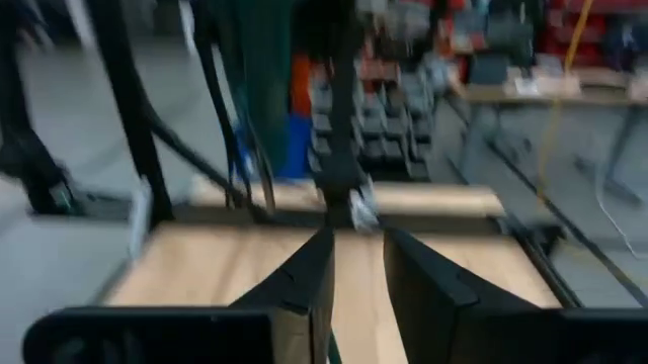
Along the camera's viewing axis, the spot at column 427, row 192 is 31.1 in out.
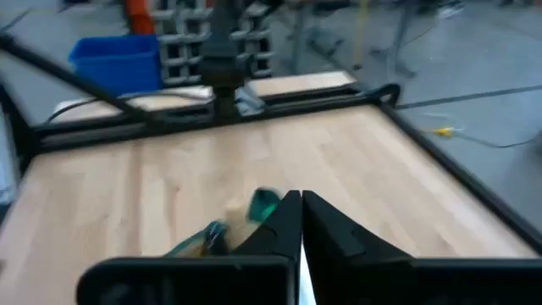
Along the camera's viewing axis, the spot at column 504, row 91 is 104.8 in out.
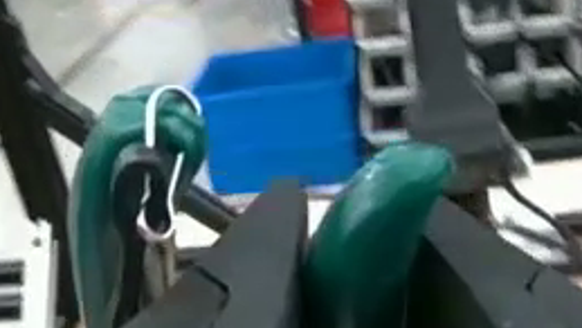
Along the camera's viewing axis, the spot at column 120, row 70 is 154.1 in out.
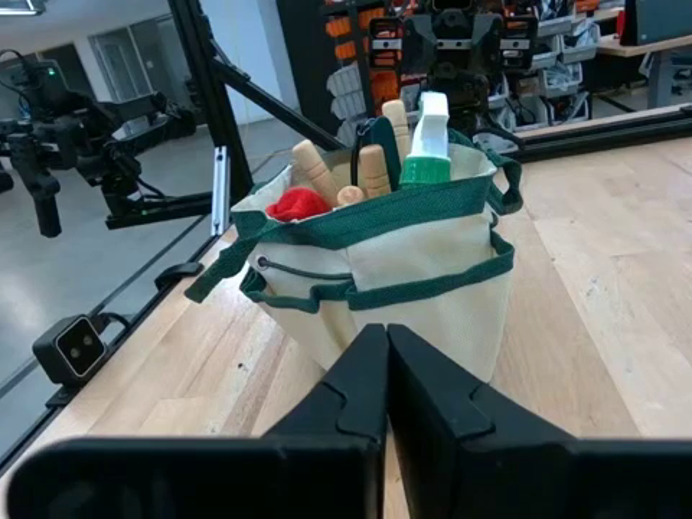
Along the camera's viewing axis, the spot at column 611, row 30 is 86.9 in out.
